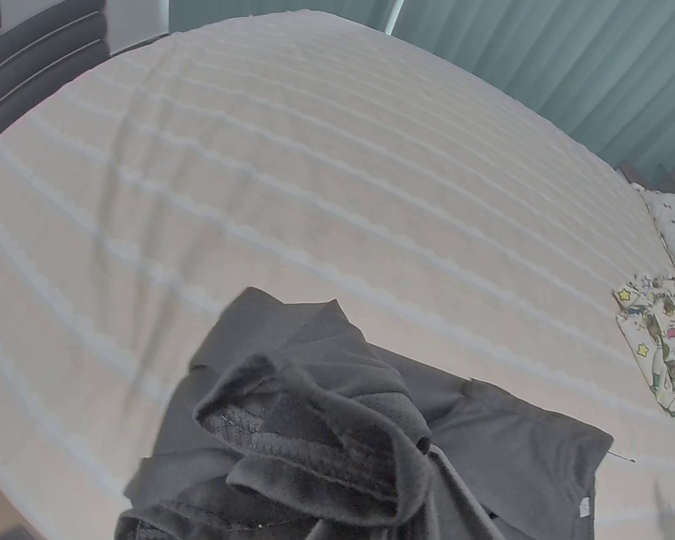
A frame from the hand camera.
Estimate the true distance between point column 479, row 365 and point column 563, row 312.
179 millimeters
Say which is nearer to the lens: point column 563, row 312 or point column 644, row 171.
point column 563, row 312
Point column 479, row 365 and point column 265, row 77: which one is nearer to the camera?
point column 479, row 365
Tell me which of point column 375, row 206 and point column 385, row 278 is more distant from the lens.
point column 375, row 206
Using depth, how far is point column 644, row 171 from point column 375, row 206?
1842 millimeters
Quick one: depth of point column 597, row 152?
1033 millimeters
how far away is point column 265, row 77 from point column 385, row 278
456 millimeters
